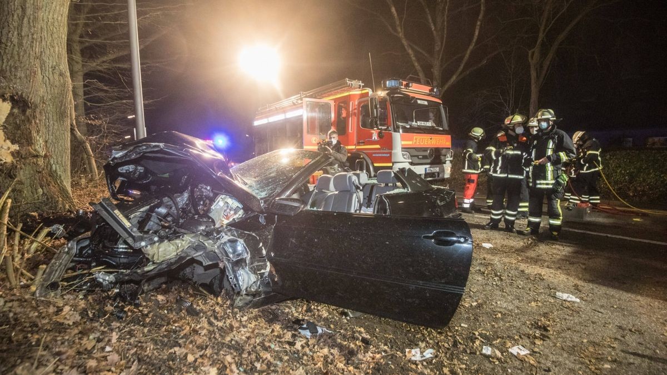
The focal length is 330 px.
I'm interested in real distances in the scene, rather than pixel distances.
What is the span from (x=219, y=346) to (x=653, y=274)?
463cm

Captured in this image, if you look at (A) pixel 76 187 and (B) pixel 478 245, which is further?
(A) pixel 76 187

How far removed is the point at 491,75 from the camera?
61.2 feet

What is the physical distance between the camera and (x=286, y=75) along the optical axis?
20938 millimetres

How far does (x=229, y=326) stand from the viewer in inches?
96.7

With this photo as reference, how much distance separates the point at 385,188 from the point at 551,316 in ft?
6.52

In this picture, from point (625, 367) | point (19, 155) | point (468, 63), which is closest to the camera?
point (625, 367)

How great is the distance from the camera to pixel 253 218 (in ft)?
8.89

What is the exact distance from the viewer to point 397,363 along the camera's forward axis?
2334 millimetres

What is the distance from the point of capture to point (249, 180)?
3486 mm

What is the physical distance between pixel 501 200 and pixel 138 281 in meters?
5.53

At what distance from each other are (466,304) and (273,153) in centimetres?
277

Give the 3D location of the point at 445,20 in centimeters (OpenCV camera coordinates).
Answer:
(447, -668, 1332)

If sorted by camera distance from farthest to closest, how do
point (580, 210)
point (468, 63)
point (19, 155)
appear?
point (468, 63)
point (580, 210)
point (19, 155)

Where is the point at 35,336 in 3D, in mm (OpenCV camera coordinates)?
(-1663, 835, 1864)

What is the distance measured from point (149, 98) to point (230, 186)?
585 inches

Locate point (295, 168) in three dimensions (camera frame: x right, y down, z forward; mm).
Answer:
(-390, -193, 3416)

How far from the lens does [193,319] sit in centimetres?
248

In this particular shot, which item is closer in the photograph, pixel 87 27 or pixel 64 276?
pixel 64 276

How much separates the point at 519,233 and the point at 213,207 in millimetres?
4965

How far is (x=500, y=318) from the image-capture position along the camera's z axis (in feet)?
9.60

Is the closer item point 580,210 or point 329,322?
point 329,322

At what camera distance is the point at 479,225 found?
6.18 m
